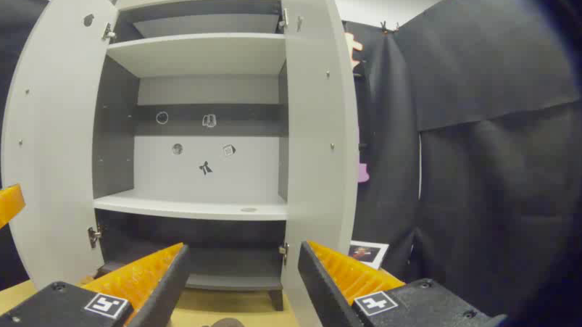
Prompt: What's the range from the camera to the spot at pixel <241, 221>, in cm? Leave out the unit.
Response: 71.1

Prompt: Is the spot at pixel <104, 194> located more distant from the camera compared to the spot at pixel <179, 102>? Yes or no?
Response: No.

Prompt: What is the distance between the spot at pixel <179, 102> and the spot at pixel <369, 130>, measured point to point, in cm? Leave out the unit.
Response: 85.6

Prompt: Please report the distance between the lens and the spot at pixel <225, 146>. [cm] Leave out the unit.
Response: 70.7

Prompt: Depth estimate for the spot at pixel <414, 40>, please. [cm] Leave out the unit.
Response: 96.4

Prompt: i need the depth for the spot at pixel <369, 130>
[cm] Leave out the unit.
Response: 108.4

